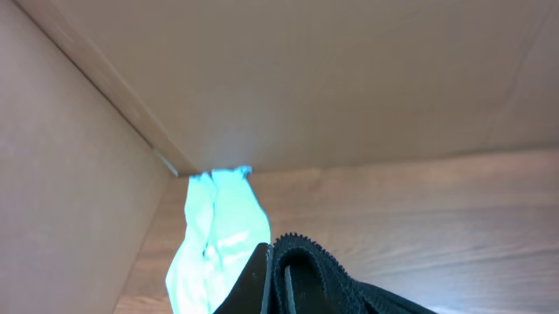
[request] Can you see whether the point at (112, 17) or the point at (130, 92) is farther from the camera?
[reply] The point at (130, 92).
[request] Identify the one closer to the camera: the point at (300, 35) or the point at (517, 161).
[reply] the point at (300, 35)
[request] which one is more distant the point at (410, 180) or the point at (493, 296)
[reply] The more distant is the point at (410, 180).
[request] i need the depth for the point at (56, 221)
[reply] Around 566 millimetres.
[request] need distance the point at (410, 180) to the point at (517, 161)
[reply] Just about 262 millimetres.
